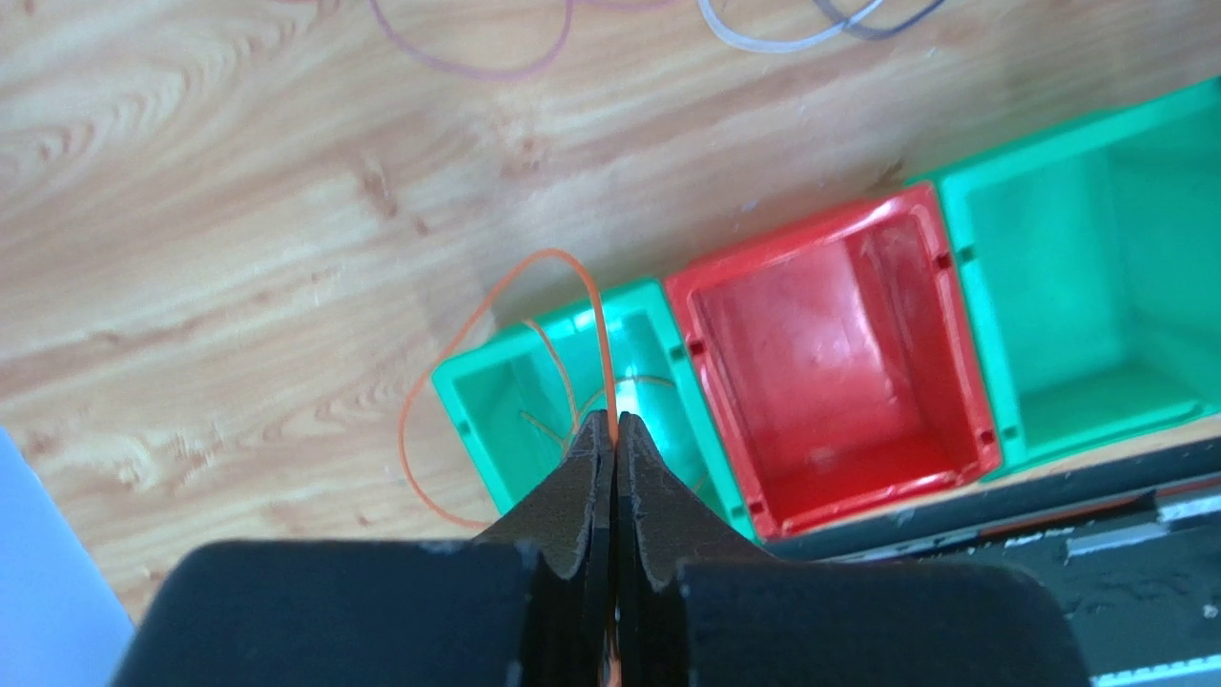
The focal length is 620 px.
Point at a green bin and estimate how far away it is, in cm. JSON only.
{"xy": [1083, 208], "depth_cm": 32.5}
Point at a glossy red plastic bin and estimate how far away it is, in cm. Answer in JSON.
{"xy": [820, 313], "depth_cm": 35.3}
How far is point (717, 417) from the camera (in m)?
0.30
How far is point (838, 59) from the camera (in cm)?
31.5
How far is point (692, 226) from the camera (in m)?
0.35
